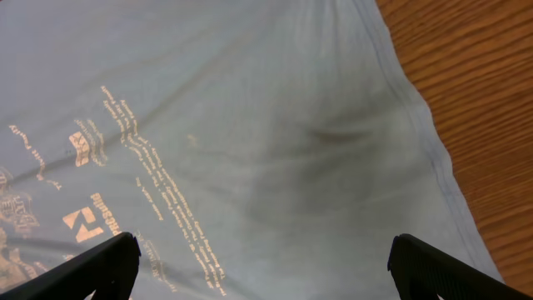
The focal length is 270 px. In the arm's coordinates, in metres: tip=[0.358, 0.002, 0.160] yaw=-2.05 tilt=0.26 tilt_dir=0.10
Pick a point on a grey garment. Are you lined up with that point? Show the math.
Grey garment: pixel (217, 129)
Spot straight below the gripper: (290, 149)
Error right in the image ≈ -0.072 m
Error up in the image ≈ 0.017 m
Image right, in the arm's axes = (cos(yaw), sin(yaw)) = (cos(-2.05), sin(-2.05)) = (-0.461, -0.887)
Image up, in the arm's axes = (-sin(yaw), cos(yaw)) = (0.887, -0.461)
Move = error right * image right + error up * image up = -0.072 * (-0.461, -0.887) + 0.017 * (0.887, -0.461) = (0.048, 0.056) m
Target = tip + move = (0.358, 0.002) + (0.048, 0.056) = (0.406, 0.058) m
Length of the move = sqrt(0.048^2 + 0.056^2) = 0.074 m
Lined up (within 0.02 m)? 0.074 >= 0.02, so no
